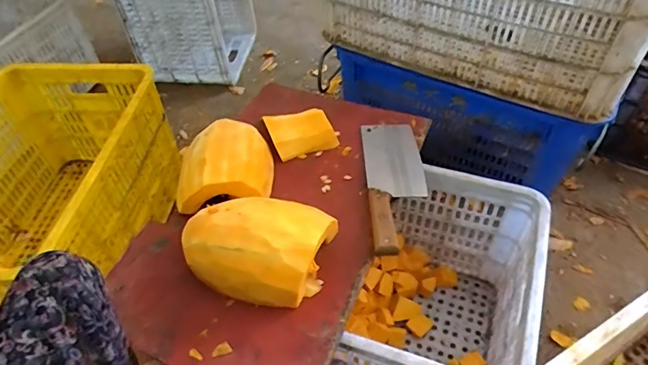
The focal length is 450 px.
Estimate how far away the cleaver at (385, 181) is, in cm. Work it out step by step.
Endpoints: (382, 124), (397, 253)
Physical span: about 20.5 cm
Apparent span = sqrt((397 - 382)^2 + (253 - 124)^2) = 130 px
Distance = focal length * physical span / apparent span = 450 * 20.5 / 130 = 71.0 cm
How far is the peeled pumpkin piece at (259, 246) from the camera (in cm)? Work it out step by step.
Endpoints: (182, 232), (337, 232)
Physical span: about 20.4 cm
Apparent span = 337 - 182 = 155 px
Distance = focal length * physical span / apparent span = 450 * 20.4 / 155 = 59.2 cm
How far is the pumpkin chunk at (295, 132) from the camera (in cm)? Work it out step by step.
Endpoints: (271, 139), (331, 123)
Physical span: about 10.8 cm
Apparent span = sqrt((331 - 271)^2 + (139 - 123)^2) = 62 px
Distance = focal length * physical span / apparent span = 450 * 10.8 / 62 = 78.4 cm
